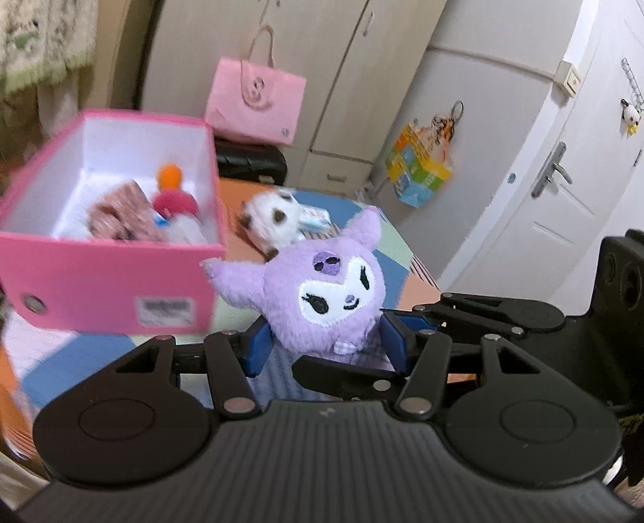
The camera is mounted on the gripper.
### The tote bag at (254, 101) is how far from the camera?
87.8 cm.

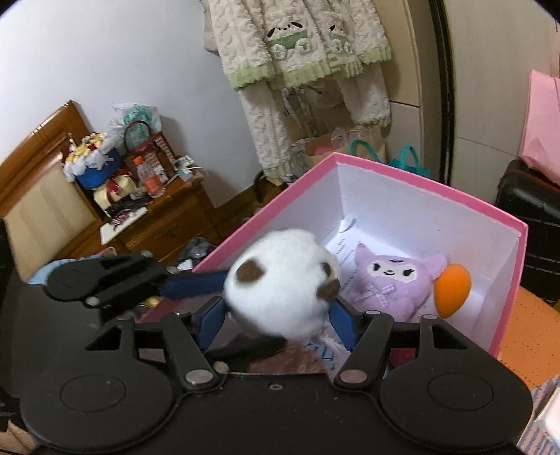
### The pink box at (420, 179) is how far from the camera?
19.5 cm.

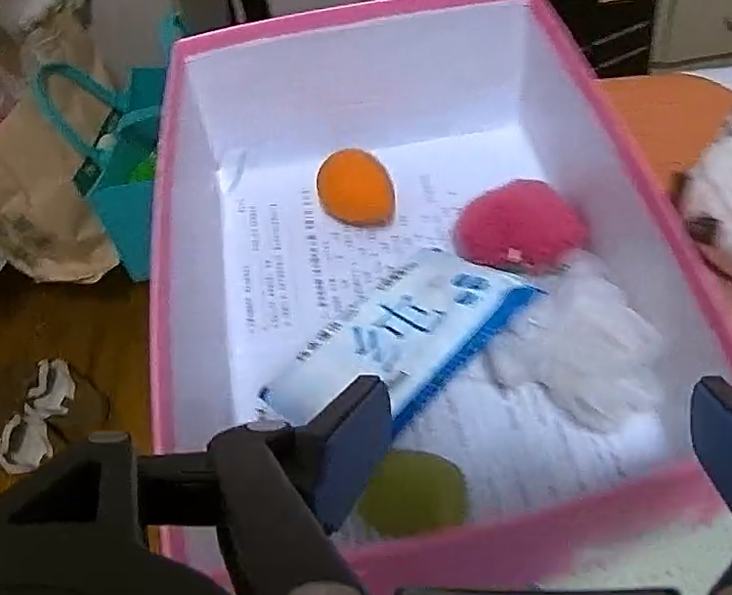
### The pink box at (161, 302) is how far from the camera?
27.7 cm.

